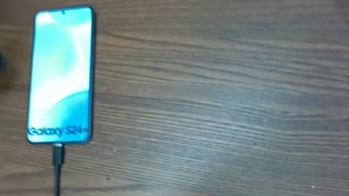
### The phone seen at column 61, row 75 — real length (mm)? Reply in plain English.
Estimated 157 mm.

